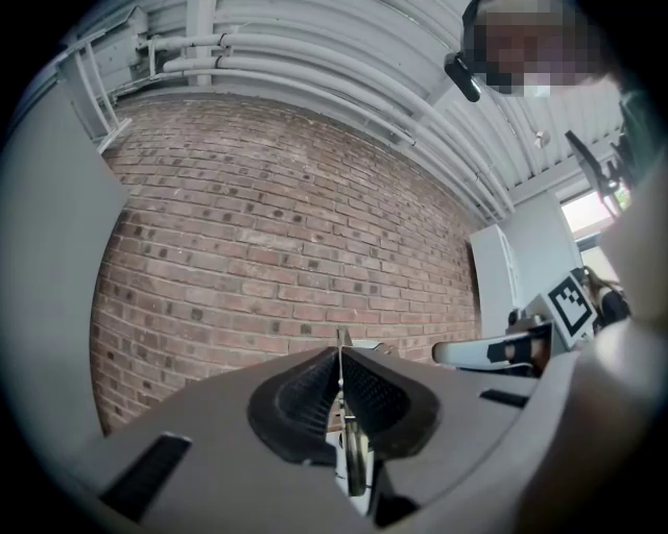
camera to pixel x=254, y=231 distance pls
Estimated at 0.525 metres.

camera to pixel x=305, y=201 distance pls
Estimated at 0.637 metres.

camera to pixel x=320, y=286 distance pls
Estimated at 0.576 metres.

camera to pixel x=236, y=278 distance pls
Estimated at 0.467 metres.

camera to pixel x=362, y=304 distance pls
Estimated at 0.627 metres.

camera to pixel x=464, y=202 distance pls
Estimated at 1.497 metres.

